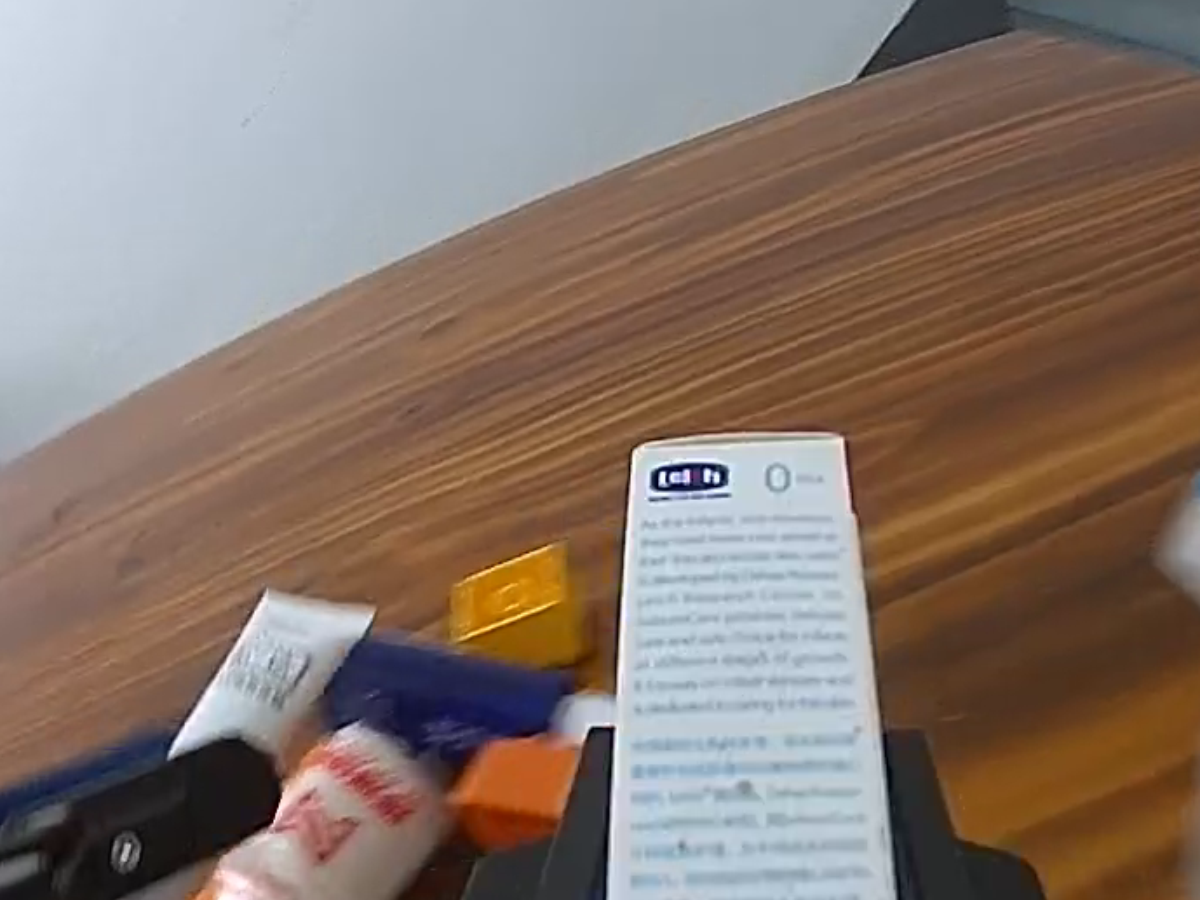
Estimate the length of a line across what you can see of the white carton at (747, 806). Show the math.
Physical span ~ 2.4 cm
Endpoints: (612, 815), (885, 797)
Span in pixels = sqrt((885 - 612)**2 + (815 - 797)**2) = 274 px
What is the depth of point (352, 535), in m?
0.42
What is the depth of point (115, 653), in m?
0.41
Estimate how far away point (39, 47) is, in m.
1.53
